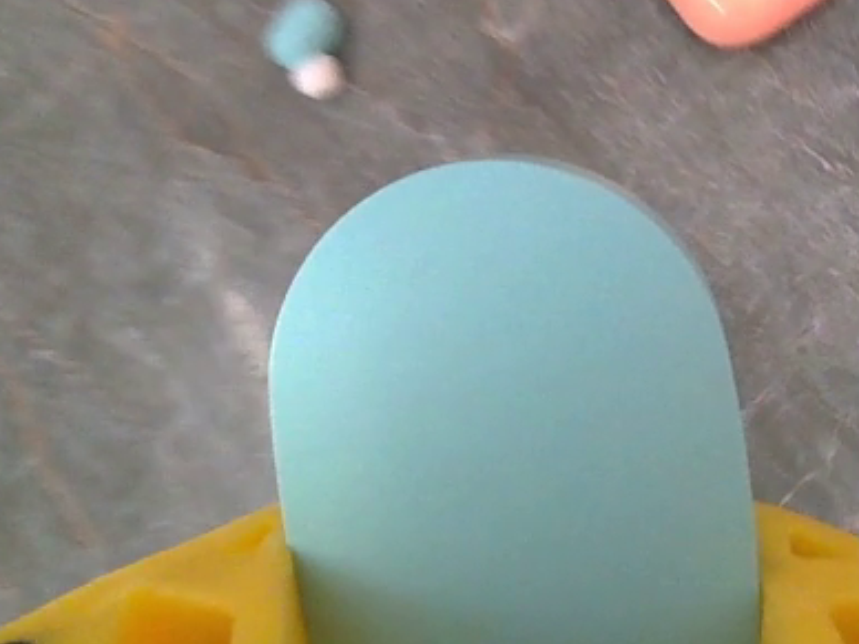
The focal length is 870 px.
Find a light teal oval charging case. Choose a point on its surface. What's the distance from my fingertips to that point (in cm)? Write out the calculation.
Where the fingertips would meet: pixel (546, 550), depth ≈ 9.3 cm
Light teal oval charging case: pixel (512, 441), depth ≈ 7.0 cm
Ahead = object depth − fingertip depth = 7.0 − 9.3 = -2.3 cm
Right of the fingertips ≈ -0.3 cm
Down from the fingertips ≈ -1.8 cm
Straight-line distance = √(ahead² + right² + down²) = √((-2.3)² + (-0.3)² + (-1.8)²) = 2.9 cm
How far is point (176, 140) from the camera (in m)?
0.252
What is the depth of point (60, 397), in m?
0.252
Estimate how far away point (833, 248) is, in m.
0.208
